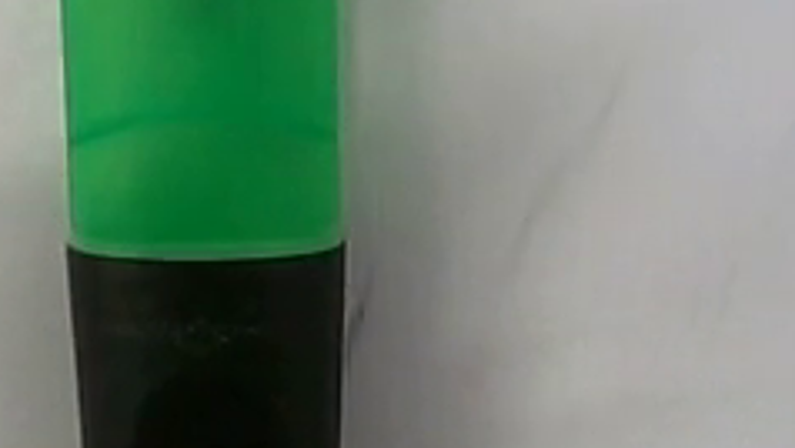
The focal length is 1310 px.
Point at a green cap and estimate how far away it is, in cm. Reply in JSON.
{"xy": [198, 5], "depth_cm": 10.9}
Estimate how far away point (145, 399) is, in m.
0.12
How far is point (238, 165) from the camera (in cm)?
11.3
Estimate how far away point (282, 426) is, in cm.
12.5
